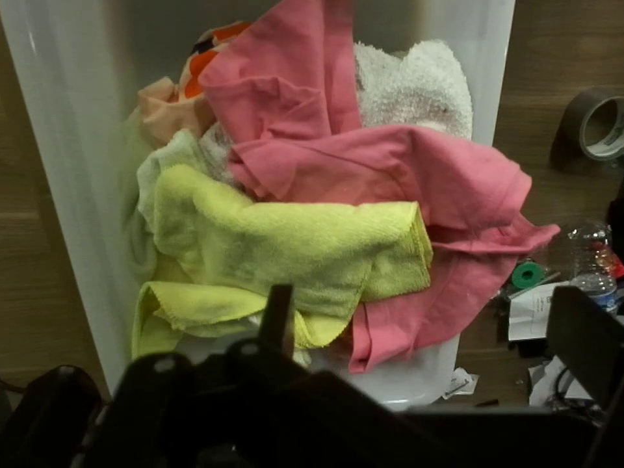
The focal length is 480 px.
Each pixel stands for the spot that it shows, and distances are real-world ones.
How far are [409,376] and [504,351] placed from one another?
0.530 metres

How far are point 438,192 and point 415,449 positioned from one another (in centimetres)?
23.5

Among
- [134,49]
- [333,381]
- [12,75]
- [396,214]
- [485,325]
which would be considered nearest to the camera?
[333,381]

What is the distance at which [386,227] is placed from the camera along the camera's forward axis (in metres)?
0.269

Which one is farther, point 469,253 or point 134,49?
point 134,49

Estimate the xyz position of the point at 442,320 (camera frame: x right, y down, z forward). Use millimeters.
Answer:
(97, 64, 347)

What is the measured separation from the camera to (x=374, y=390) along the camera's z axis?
404mm

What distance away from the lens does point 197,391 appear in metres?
0.110

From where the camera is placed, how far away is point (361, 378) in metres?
0.412

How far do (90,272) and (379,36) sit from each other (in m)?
0.266

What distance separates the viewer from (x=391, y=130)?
27.4 cm

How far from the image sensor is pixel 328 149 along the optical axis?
0.270 meters

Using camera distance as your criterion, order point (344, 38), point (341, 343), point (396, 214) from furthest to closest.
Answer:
point (341, 343), point (344, 38), point (396, 214)

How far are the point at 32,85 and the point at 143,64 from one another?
95 mm

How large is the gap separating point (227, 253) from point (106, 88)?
0.145 meters

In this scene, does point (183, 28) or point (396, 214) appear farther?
point (183, 28)

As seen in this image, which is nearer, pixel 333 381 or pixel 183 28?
pixel 333 381

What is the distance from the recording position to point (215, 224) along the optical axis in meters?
0.287

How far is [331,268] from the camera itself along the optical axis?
0.293 m

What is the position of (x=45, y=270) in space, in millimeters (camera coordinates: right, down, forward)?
(-395, 54, 728)

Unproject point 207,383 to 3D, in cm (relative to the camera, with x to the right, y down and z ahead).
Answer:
(-2.4, 3.5, 11.2)

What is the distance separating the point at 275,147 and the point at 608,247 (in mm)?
669

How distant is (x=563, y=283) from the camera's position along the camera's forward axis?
752mm
